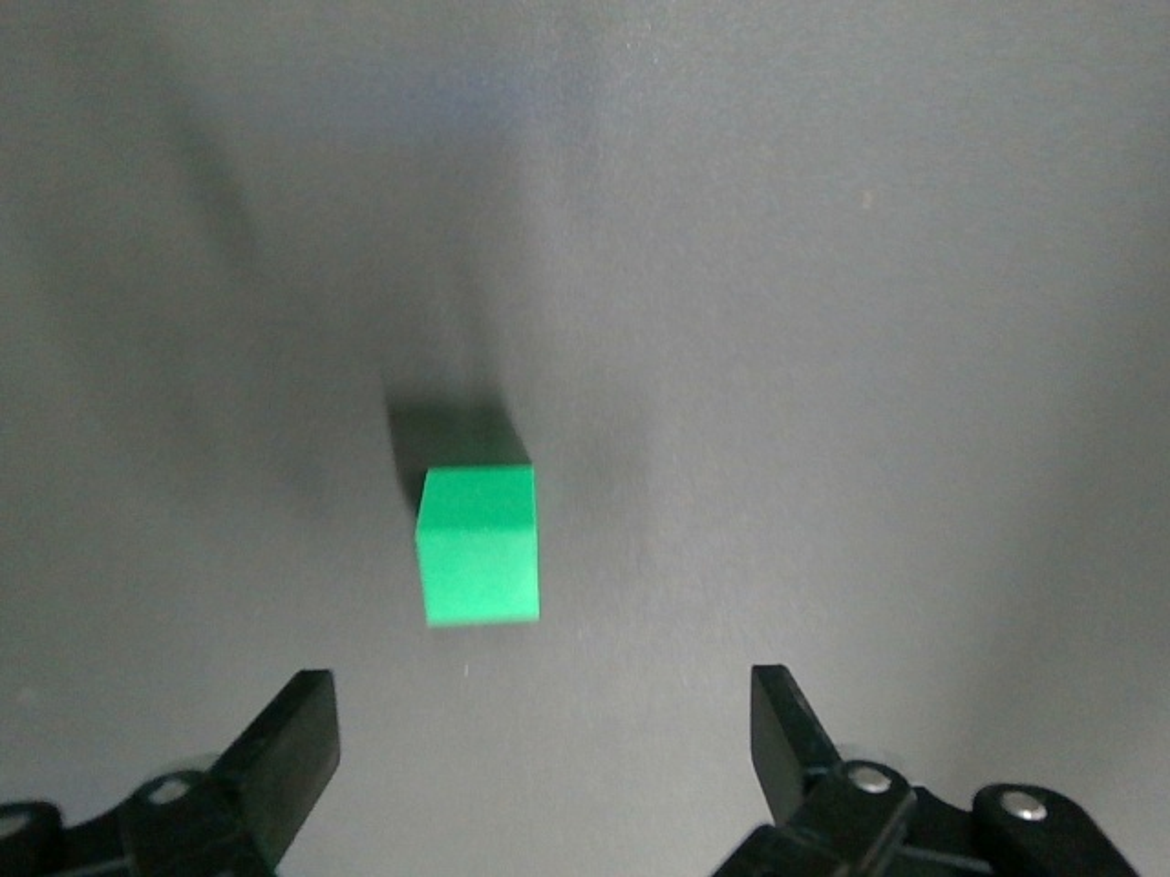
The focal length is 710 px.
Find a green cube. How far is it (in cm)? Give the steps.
Location: (478, 512)
Edges: (474, 466), (479, 623)
Span in the image = sqrt((479 - 474)^2 + (623 - 466)^2) = 157 px
Physical span: about 4.9 cm
Distance from the camera = focal length * physical span / span in the image = 710 * 4.9 / 157 = 22.2 cm
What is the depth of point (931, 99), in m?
0.188
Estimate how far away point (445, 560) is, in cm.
21.0
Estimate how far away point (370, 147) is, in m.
0.181
